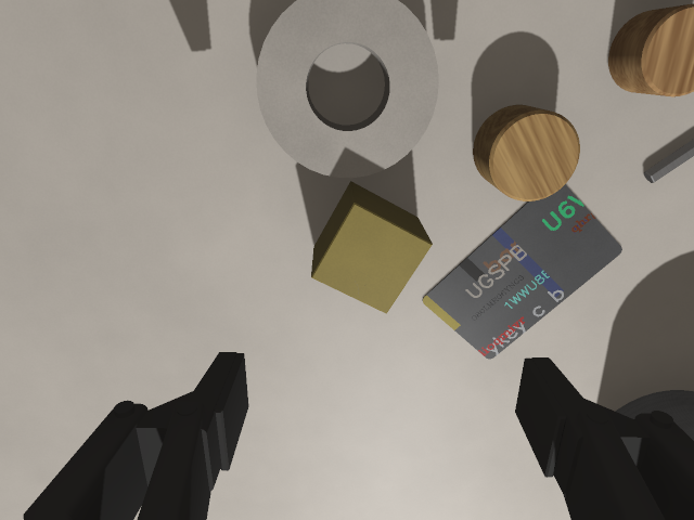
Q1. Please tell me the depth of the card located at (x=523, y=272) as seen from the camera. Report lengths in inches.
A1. About 9.2 in

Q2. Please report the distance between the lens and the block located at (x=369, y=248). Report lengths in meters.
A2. About 0.189 m

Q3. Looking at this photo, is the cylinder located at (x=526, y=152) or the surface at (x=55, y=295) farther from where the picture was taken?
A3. The surface at (x=55, y=295)

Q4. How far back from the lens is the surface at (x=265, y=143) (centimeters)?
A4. About 20.7 cm

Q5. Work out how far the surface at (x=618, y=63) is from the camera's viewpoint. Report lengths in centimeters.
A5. About 19.0 cm

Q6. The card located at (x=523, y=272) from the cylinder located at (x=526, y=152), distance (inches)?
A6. About 2.8 in

